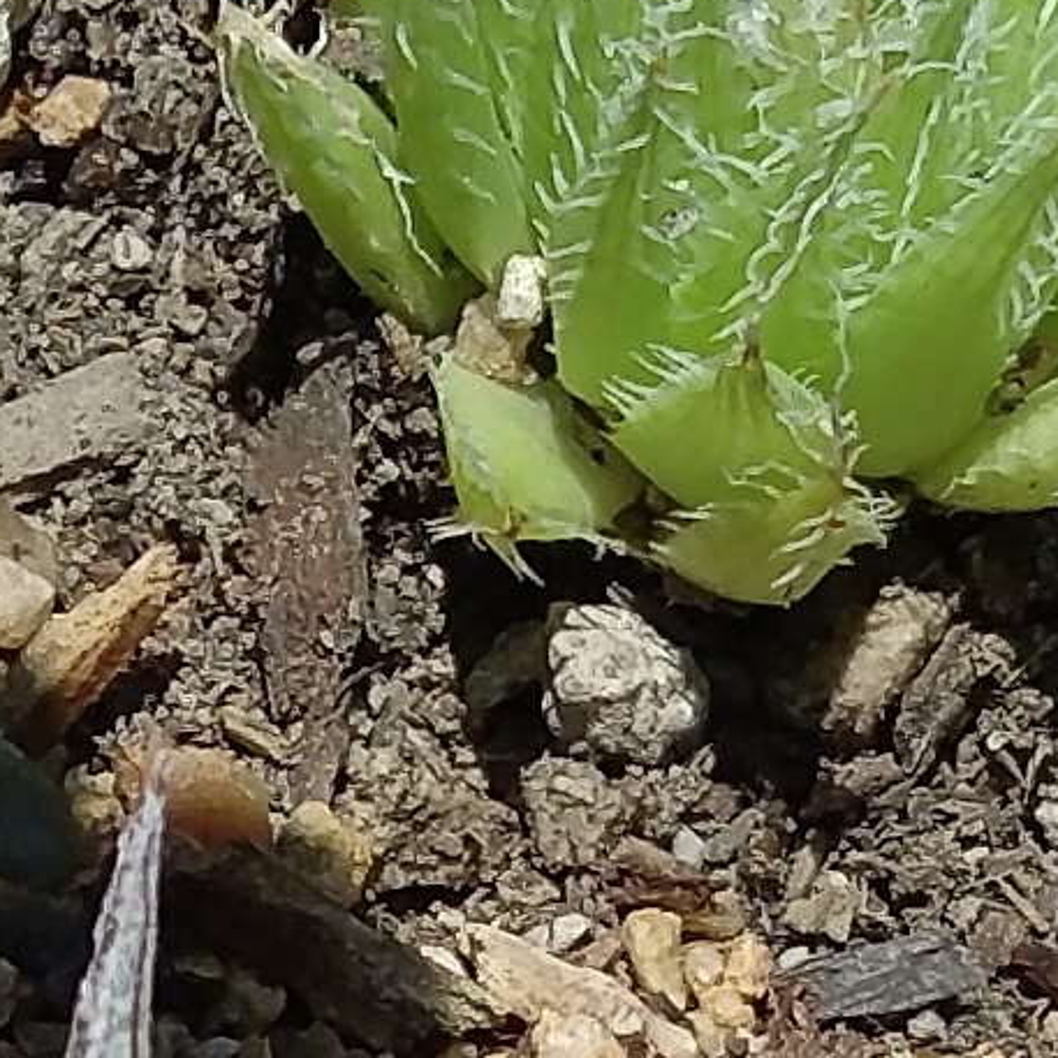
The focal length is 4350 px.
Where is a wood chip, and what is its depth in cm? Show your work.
Pixel: (306, 547)
Edge pixels: (302, 723), (311, 371)
Size in pixels = √((311 - 302)² + (723 - 371)²) = 352 px
True size ≈ 1.5 cm
Depth = focal length × true size / size in pixels = 4350 × 1.5 / 352 = 18.5 cm
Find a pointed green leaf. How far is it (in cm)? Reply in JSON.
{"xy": [450, 93], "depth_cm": 16.7}
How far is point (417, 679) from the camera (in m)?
0.180
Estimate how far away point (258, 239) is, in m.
0.185
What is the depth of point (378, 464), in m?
0.182
